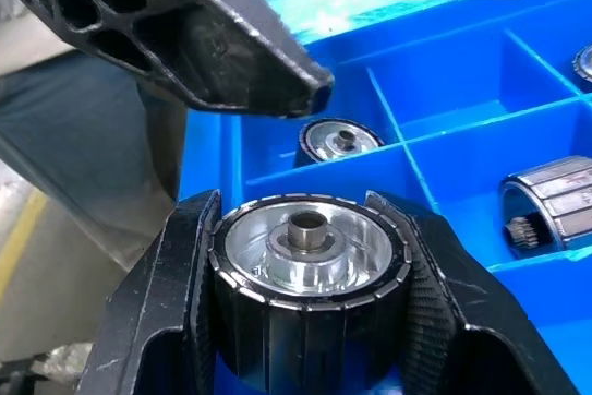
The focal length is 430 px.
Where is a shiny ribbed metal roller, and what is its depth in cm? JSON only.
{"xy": [312, 268], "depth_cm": 6.9}
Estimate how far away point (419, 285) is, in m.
0.07
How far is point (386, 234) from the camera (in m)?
0.08
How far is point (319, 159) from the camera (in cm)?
15.2
